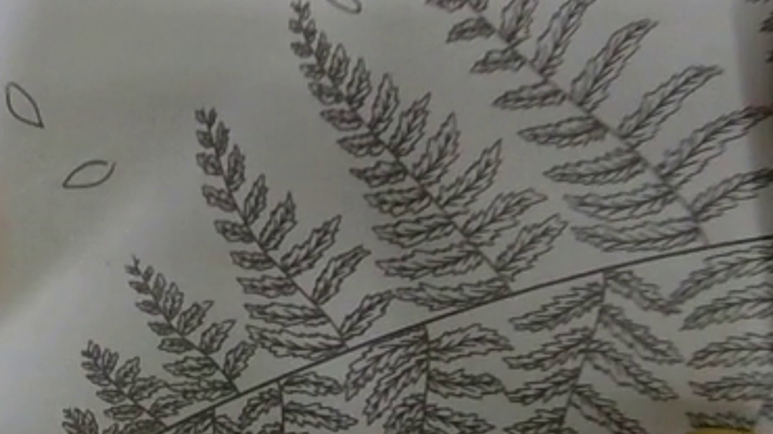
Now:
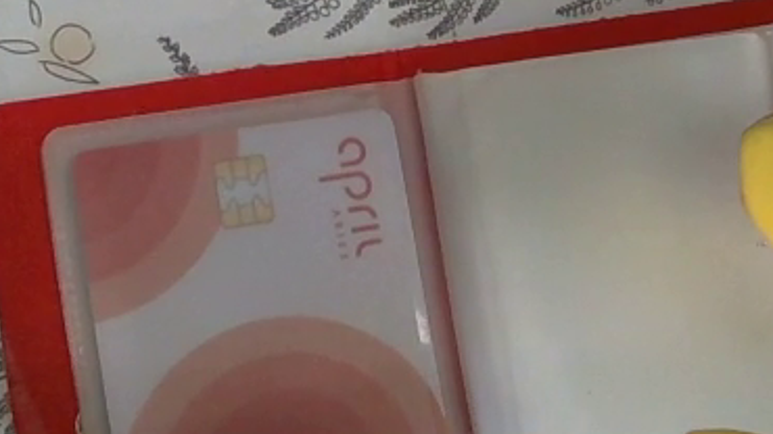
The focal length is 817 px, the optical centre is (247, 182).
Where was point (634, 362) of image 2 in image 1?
out of view
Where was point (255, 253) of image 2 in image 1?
out of view
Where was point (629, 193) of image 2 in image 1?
out of view
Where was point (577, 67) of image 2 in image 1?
out of view
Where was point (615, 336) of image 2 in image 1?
out of view
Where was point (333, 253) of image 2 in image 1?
out of view
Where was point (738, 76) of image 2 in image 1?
out of view
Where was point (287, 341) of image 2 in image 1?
out of view
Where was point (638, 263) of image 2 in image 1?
out of view
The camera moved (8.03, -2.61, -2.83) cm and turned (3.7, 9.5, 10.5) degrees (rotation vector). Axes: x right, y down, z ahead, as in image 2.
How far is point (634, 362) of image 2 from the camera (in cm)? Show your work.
Match in image 1: out of view, so can't triangulate
Depth by eye ≈ 14.7 cm
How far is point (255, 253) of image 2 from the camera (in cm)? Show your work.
Match in image 1: out of view, so can't triangulate
Depth by eye ≈ 14.0 cm
